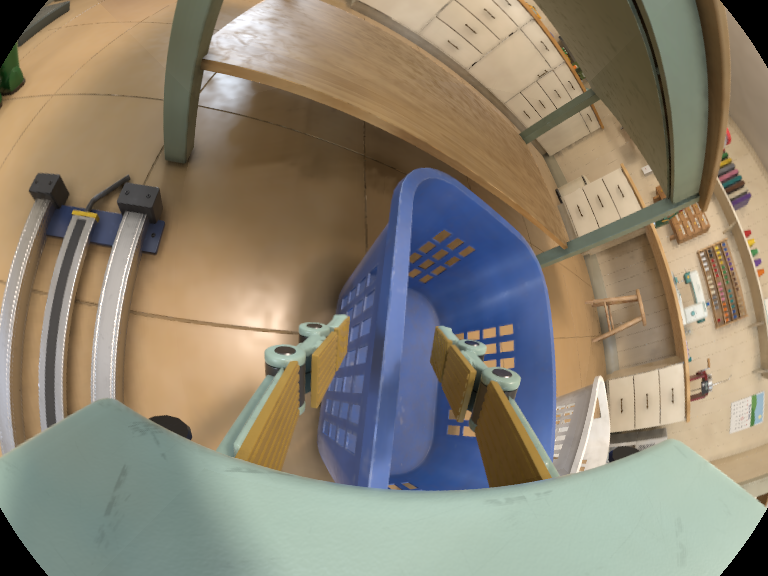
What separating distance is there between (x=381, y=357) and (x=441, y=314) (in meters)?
0.433

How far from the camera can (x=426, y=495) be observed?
2.5 centimetres

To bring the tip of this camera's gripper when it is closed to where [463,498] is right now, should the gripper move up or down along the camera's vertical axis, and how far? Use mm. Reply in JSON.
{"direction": "up", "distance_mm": 20}

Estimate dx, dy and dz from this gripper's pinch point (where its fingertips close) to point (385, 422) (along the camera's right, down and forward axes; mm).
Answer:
(-4, 59, -5)

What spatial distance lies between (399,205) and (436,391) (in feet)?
1.438

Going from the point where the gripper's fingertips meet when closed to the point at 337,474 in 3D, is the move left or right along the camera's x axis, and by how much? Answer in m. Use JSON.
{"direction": "left", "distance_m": 0.062}

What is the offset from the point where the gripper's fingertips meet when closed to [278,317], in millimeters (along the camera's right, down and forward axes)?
(-180, 3, 223)

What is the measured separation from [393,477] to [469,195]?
20.44 inches

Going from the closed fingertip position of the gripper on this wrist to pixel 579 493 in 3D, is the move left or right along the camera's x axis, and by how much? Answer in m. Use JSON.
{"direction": "right", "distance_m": 0.021}

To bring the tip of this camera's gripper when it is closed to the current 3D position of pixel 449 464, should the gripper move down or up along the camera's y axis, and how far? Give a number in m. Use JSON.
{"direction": "down", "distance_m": 0.310}

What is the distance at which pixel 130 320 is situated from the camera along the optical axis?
0.268 meters

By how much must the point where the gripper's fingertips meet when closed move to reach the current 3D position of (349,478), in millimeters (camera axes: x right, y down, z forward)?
(-42, 157, 37)

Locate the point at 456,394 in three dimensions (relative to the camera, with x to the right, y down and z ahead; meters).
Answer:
(0.041, 0.060, 0.138)

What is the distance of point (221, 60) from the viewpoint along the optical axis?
23.1cm

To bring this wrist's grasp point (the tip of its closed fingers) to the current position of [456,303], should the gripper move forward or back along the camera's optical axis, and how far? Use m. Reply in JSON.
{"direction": "forward", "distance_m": 0.396}

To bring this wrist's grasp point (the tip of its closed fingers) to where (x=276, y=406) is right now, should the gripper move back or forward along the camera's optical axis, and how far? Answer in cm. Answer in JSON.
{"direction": "back", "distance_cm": 11.6}

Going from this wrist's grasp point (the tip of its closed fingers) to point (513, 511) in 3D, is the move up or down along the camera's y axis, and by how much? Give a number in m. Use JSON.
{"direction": "up", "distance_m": 0.019}

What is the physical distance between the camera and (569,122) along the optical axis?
1942 millimetres

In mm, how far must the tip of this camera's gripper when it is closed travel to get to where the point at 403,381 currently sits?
354

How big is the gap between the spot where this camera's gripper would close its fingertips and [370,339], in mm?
94
